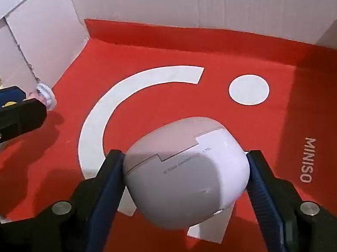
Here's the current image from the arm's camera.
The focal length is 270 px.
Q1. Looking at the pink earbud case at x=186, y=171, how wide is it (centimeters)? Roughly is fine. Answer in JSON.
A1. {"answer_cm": 5}

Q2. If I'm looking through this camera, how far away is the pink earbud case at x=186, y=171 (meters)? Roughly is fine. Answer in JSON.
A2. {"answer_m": 0.10}

